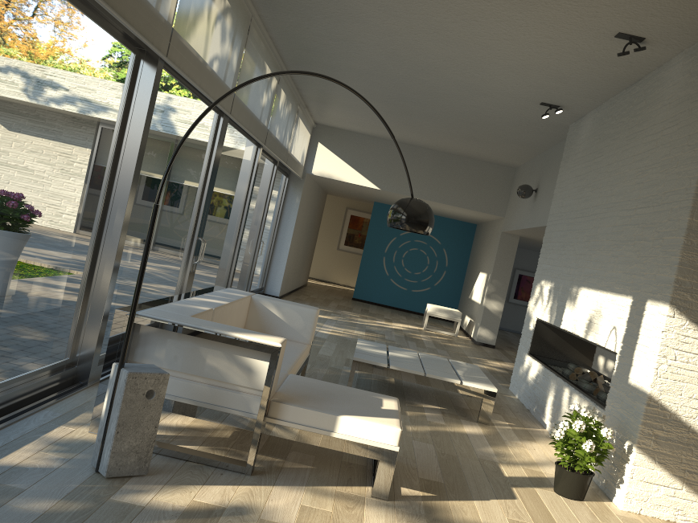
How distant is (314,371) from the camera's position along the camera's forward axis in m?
6.53

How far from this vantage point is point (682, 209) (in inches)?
171

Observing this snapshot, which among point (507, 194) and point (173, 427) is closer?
point (173, 427)

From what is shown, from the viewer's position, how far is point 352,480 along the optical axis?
149 inches

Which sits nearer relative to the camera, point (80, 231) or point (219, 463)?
point (219, 463)

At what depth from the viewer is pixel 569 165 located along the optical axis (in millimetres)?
7524

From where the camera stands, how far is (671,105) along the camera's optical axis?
16.2 ft

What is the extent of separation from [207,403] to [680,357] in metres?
2.79

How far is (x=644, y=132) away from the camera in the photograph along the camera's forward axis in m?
5.36

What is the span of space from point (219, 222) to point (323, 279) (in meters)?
12.3

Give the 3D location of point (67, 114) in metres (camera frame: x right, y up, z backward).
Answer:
(-1.44, 0.75, -3.69)

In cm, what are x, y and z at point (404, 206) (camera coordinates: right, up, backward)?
(32, 32, -410)

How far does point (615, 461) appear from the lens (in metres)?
4.52

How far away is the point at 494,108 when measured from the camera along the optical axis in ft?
26.2

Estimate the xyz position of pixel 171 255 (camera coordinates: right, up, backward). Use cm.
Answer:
(-142, 5, -577)

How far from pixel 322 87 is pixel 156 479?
6.62 meters

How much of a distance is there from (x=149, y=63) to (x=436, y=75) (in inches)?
137

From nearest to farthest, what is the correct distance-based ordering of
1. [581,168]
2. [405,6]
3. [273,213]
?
[405,6]
[581,168]
[273,213]

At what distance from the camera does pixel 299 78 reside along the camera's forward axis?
8.76 metres

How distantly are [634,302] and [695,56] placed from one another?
1.69 meters

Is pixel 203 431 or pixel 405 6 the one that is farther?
pixel 405 6

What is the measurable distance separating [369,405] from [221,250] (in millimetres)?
3973

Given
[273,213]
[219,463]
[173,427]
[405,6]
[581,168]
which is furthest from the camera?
[273,213]
